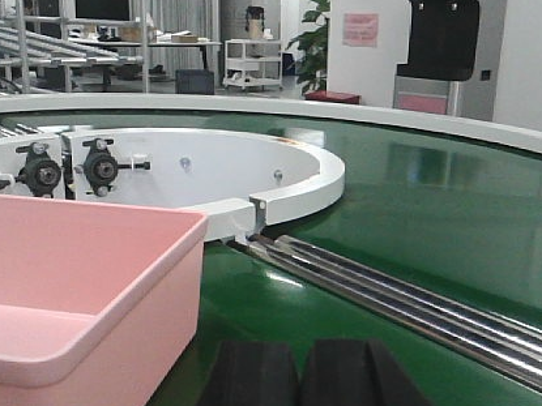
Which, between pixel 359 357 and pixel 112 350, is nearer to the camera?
pixel 359 357

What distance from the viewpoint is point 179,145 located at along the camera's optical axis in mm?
1190

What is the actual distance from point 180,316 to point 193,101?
125.8cm

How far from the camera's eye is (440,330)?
21.10 inches

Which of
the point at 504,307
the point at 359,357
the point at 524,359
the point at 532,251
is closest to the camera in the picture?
the point at 359,357

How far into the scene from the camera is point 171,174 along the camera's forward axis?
1.191 metres

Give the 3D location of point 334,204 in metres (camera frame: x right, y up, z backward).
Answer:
(0.089, -0.002, -0.895)

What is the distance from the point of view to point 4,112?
1.500 m

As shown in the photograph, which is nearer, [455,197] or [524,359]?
[524,359]

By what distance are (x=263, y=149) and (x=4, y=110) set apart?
693mm

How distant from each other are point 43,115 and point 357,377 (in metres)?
1.526

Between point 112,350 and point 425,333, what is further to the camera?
point 425,333

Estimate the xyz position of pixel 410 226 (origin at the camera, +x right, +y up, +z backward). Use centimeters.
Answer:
(17.7, -3.0, -81.1)

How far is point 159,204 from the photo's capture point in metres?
1.197

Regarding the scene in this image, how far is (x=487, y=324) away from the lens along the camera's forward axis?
55.0 centimetres

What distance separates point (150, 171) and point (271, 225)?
1.490 feet

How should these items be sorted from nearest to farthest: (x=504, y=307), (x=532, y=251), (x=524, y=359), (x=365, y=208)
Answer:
(x=524, y=359) → (x=504, y=307) → (x=532, y=251) → (x=365, y=208)

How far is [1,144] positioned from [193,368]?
27.41 inches

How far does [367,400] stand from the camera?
9.2 cm

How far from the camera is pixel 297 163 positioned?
1.058 meters

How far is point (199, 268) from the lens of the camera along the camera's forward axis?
49.3 centimetres

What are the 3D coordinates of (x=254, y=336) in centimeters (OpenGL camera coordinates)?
(-1.4, -11.0, -52.9)

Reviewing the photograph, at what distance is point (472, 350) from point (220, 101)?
124.5 cm
